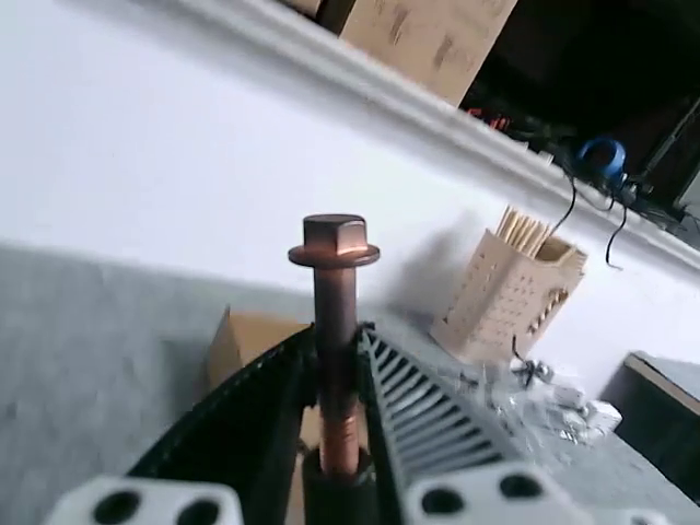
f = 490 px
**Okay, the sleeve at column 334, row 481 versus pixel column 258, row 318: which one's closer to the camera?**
sleeve at column 334, row 481

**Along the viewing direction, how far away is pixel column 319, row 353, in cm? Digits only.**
12.6

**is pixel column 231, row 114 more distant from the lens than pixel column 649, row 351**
No.

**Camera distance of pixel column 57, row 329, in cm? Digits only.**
34.2

